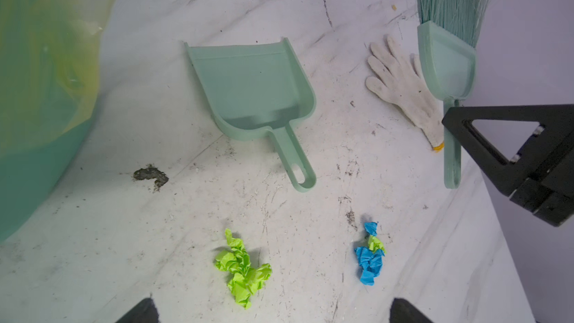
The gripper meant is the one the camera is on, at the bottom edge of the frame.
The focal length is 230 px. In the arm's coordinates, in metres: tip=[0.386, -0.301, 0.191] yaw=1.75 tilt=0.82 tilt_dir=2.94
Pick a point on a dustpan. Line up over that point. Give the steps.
Dustpan: pixel (255, 84)
Spot straight below the gripper: (215, 277)
Offset right in the image ≈ 0.038 m
Offset up in the image ≈ 0.225 m
Image right, in the arm's axes = (cos(yaw), sin(yaw)) = (cos(1.75), sin(1.75)) = (-0.178, 0.984)
Image up, in the arm's axes = (-sin(yaw), cos(yaw)) = (-0.984, -0.178)
Move = offset right × image right + offset up × image up = 0.038 × (-0.178, 0.984) + 0.225 × (-0.984, -0.178) = (-0.228, -0.003) m
New position = tip + move = (0.386, -0.301) + (-0.228, -0.003) = (0.158, -0.304) m
Length of the move = √((-0.228)² + (-0.003)²) = 0.228 m
Lined up already (within 0.02 m)? 0.228 ≥ 0.02, so no
